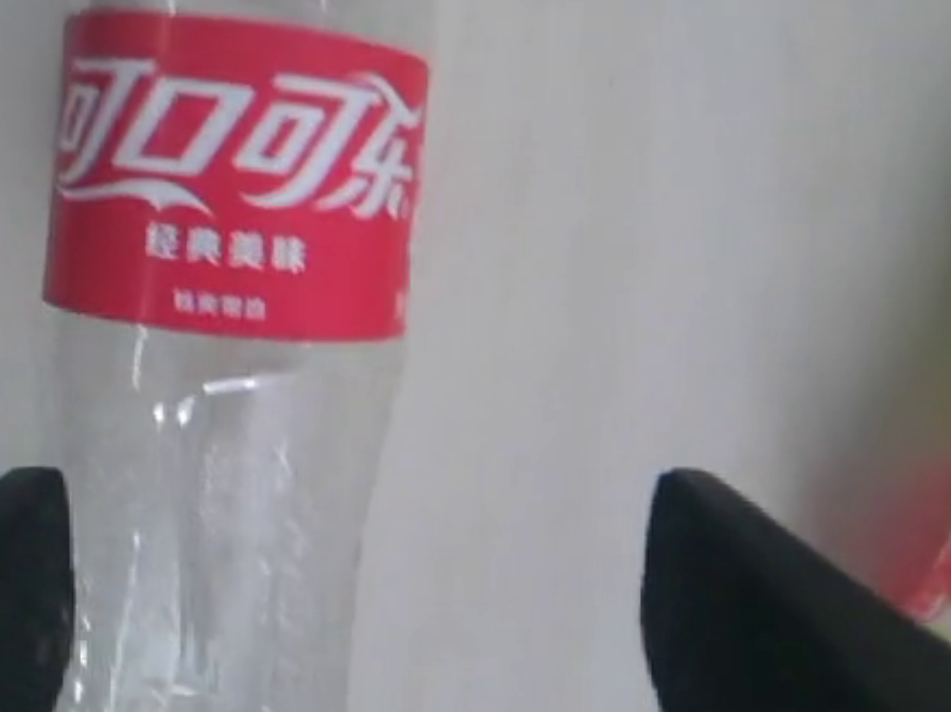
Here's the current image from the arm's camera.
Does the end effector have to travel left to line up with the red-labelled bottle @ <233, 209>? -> yes
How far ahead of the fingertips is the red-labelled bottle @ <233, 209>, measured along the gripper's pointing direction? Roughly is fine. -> 4 cm
